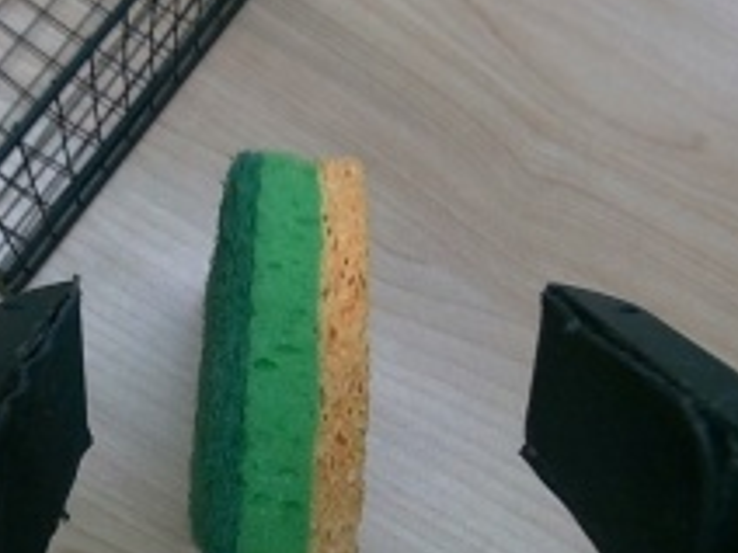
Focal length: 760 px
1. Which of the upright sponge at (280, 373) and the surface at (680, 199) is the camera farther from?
The surface at (680, 199)
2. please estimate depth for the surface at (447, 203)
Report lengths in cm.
25.4 centimetres
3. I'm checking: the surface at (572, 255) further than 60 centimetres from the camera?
No
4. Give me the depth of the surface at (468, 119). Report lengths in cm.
26.5 centimetres
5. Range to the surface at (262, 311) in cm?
12.6 centimetres
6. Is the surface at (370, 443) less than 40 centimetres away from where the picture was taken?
Yes
